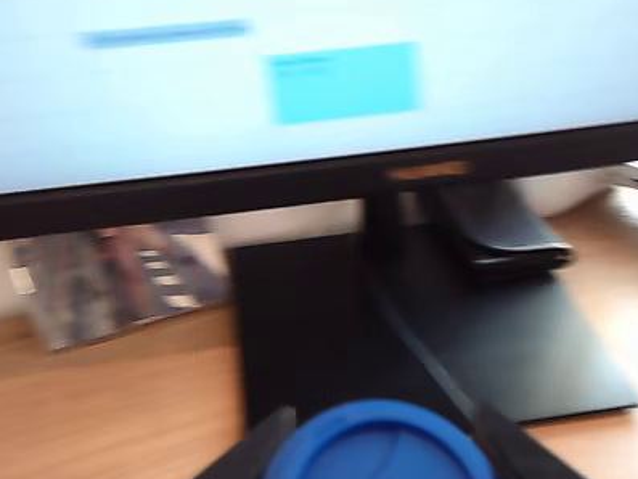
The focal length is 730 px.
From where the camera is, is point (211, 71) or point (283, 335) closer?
point (211, 71)

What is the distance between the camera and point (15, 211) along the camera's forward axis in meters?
0.258

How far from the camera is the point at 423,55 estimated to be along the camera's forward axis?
259 mm

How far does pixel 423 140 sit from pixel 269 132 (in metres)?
0.058

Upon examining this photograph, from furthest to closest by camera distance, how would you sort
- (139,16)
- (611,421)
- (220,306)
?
1. (220,306)
2. (611,421)
3. (139,16)

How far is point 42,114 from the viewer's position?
250 mm

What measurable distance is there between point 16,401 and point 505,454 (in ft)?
1.046

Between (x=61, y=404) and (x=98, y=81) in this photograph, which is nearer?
(x=98, y=81)

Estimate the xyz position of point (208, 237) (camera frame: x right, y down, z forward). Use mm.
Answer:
(-65, -1, 432)

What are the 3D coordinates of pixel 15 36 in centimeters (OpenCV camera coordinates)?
(-9.6, -6.4, 23.9)

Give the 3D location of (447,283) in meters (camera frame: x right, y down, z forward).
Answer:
(0.073, 0.025, 0.409)

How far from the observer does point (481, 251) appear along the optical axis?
40.1 cm

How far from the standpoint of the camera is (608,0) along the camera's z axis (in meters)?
0.259

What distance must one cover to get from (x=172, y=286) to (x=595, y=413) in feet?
0.762

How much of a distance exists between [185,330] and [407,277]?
0.128 m

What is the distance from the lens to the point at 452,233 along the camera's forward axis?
1.377 ft

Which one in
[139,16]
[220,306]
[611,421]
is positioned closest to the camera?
[139,16]

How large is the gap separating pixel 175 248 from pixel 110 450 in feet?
0.409

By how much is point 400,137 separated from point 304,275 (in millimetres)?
174

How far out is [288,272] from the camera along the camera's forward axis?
43.3cm

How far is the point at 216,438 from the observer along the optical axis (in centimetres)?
33.2

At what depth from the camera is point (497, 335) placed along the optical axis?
0.367m
